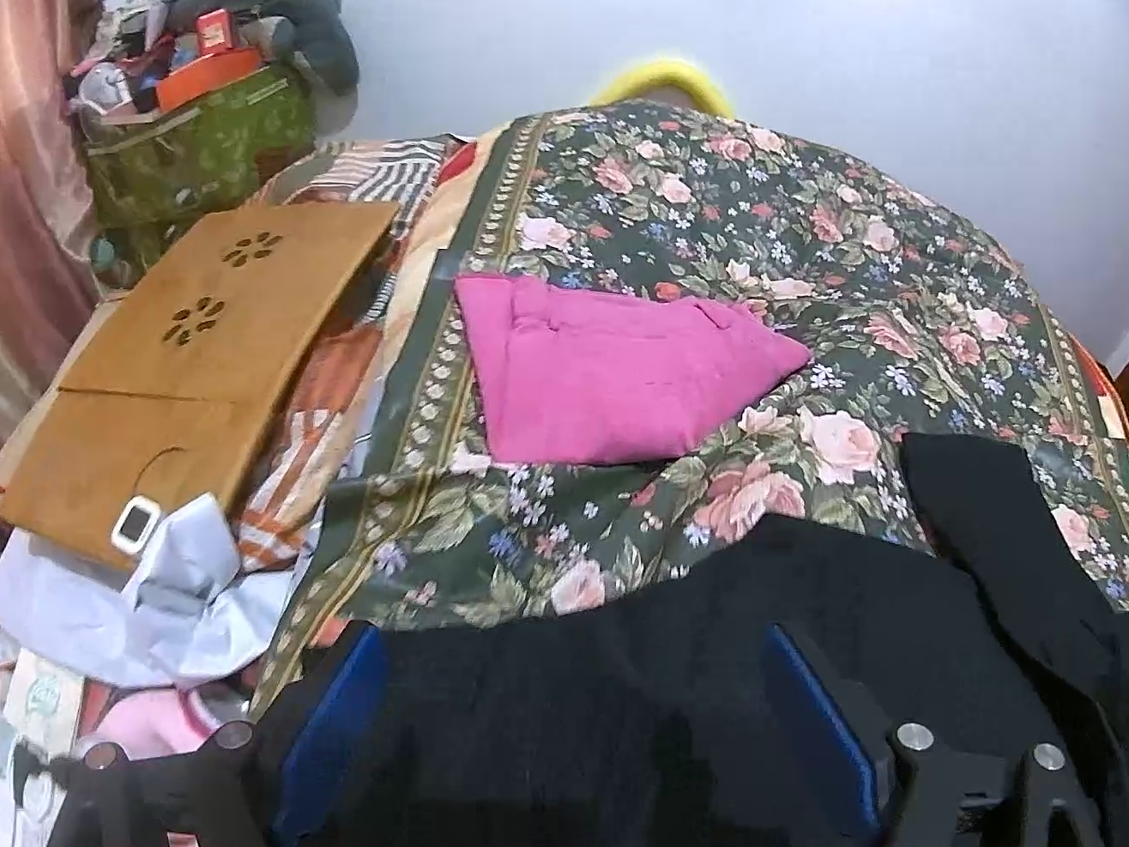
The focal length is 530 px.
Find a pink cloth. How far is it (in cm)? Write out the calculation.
Location: (583, 376)
Edge pixels: (475, 367), (786, 376)
Apparent size = √((786 − 475)² + (376 − 367)²) = 311 px
Real size ≈ 21.9 cm
Depth = focal length × real size / apparent size = 530 × 21.9 / 311 = 37.3 cm
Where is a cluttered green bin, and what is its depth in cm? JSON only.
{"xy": [197, 160], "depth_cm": 82.2}
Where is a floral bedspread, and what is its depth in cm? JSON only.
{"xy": [922, 326], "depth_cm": 41.5}
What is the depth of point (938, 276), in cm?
47.9
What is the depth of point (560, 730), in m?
0.19
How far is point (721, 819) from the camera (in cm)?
15.9
